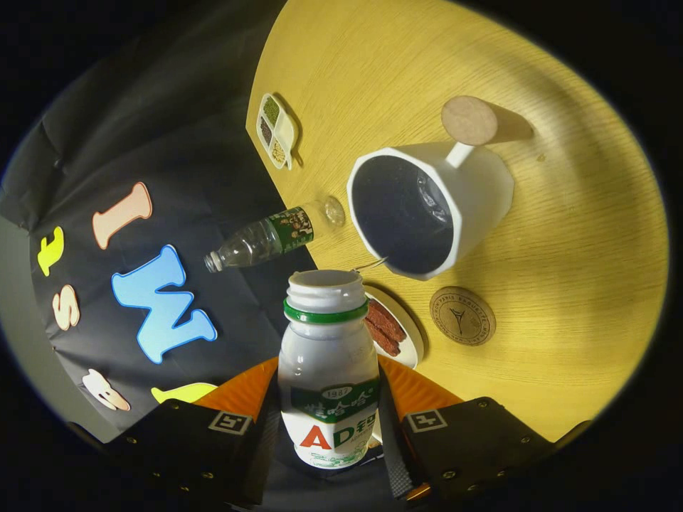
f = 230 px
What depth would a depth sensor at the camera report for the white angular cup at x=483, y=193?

about 9.5 cm

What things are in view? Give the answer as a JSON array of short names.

["white bottle", "clear bottle", "mug", "round coaster", "divided dish", "plate of food", "letter cutouts", "black cloth", "table", "gripper"]

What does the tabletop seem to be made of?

The tabletop seems to be made of wood.

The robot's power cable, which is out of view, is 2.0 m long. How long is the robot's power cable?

The robot's power cable is 2.0 m long.

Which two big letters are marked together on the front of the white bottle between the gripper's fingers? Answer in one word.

AD

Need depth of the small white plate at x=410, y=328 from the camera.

about 28.7 cm

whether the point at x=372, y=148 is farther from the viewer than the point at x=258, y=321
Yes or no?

no

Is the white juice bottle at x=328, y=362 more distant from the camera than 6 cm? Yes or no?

yes

